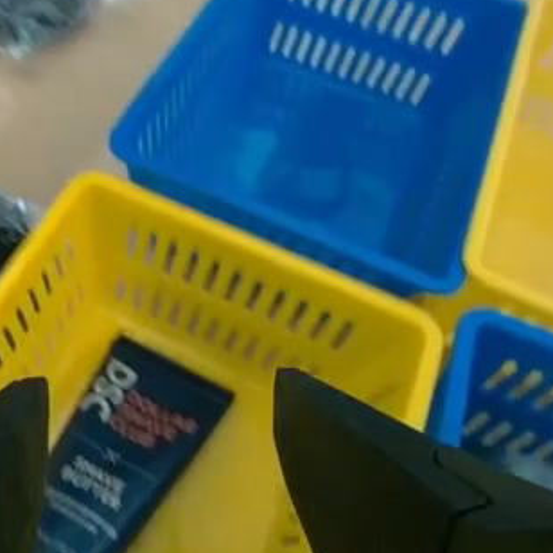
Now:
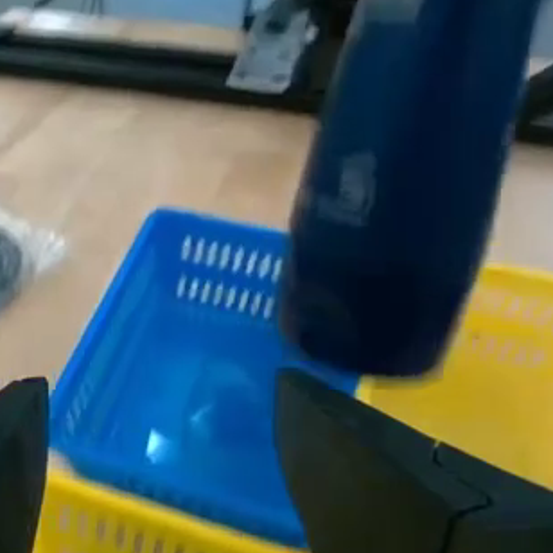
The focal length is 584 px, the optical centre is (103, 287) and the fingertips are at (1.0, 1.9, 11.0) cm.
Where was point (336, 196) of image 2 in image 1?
out of view
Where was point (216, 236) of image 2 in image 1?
out of view
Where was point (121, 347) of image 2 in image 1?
[203, 85]
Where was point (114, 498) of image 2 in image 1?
[173, 210]
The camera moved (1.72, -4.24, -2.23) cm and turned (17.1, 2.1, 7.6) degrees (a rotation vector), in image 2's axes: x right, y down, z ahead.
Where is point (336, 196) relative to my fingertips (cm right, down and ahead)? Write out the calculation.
Match in image 1: out of view, so can't triangulate
Depth by eye: about 9.3 cm
Right of the camera = (x - centre x) * depth / focal length = (336 - 103) * 9.3 / 584 = 3.7 cm
Down from the camera = (y - centre y) * depth / focal length = (196 - 287) * 9.3 / 584 = -1.4 cm
Offset = (right, down, depth) - fingertips = (3.7, -1.4, 9.3) - (1.0, 1.9, 11.0) = (2.7, -3.3, -1.7) cm
Would the fingertips close on that exact spot? no
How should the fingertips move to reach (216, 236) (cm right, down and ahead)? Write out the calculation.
Match in image 1: out of view, so can't triangulate
Depth by eye: about 30.6 cm
Right of the camera = (x - centre x) * depth / focal length = (216 - 103) * 30.6 / 584 = 5.9 cm
Down from the camera = (y - centre y) * depth / focal length = (236 - 287) * 30.6 / 584 = -2.7 cm
Offset = (right, down, depth) - fingertips = (5.9, -2.7, 30.6) - (1.0, 1.9, 11.0) = (4.9, -4.6, 19.6) cm
Would the fingertips close on that exact spot? no
